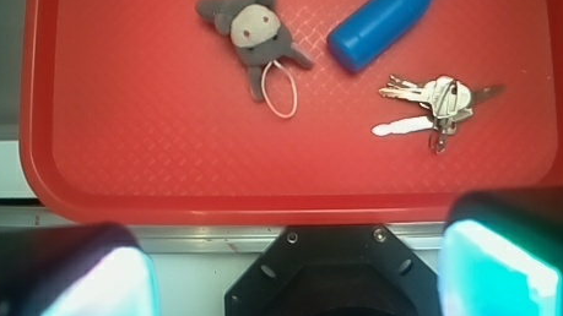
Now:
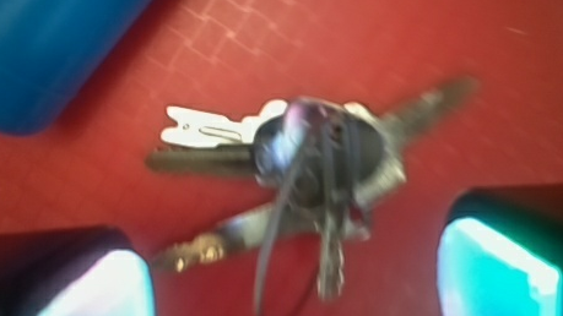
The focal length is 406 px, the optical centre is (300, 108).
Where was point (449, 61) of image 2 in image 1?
[496, 77]
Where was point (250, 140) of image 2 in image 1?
[419, 89]
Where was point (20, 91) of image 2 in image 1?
[364, 53]
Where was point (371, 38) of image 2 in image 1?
[467, 63]
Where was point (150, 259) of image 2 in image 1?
[372, 127]
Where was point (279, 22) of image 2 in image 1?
[434, 50]
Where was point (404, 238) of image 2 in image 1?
[469, 142]
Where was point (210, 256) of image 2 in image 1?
[394, 131]
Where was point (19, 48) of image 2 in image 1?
[369, 40]
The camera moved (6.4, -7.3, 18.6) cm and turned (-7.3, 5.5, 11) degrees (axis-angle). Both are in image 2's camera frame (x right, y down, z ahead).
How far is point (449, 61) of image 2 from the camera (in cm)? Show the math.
Same point in image 1: (496, 77)
Lens distortion: small
Without the rotation = (496, 77) rotated by (7.3, -5.5, -11) degrees = (440, -6)
Shift in y = -6 - 61 = -67 px
Pixels from centre = -6 - 108 = -114 px
Depth = (focal length · move down - pixels from centre · move ahead) / shift = (406 · (-7.3) - (-114) · 18.6) / (-67) = (-2963.8 - (-2120.4)) / (-67) = -843.4 / (-67) = 12.6 cm
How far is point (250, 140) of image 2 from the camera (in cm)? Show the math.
Same point in image 1: (419, 89)
Lens distortion: small
Without the rotation = (419, 89) rotated by (7.3, -5.5, -11) degrees = (369, 19)
Shift in y = 19 - 140 = -121 px
Pixels from centre = 19 - 108 = -89 px
Depth = (focal length · move down - pixels from centre · move ahead) / shift = (406 · (-7.3) - (-89) · 18.6) / (-121) = (-2963.8 - (-1655.4)) / (-121) = -1308.4 / (-121) = 10.8 cm
